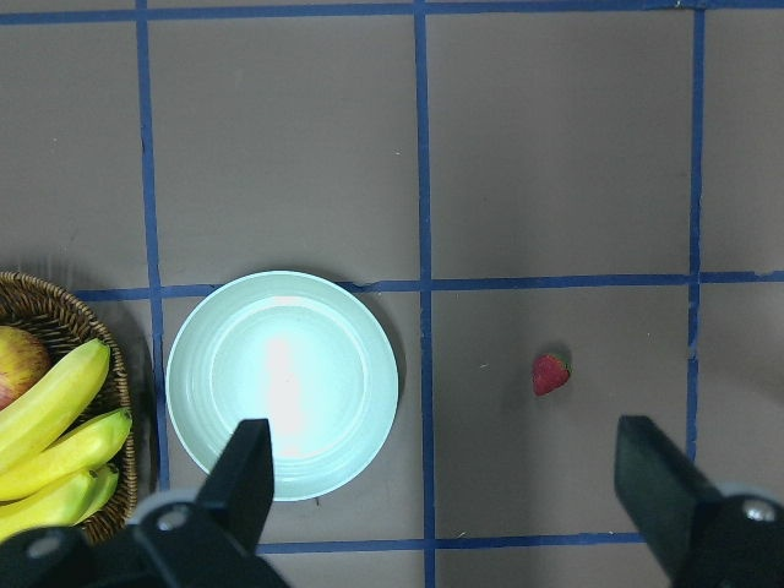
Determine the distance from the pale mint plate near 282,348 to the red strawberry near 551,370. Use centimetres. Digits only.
23.6
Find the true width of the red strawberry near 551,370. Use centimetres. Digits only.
3.2
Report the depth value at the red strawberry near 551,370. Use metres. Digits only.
0.494
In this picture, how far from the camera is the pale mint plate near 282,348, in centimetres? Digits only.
50.5
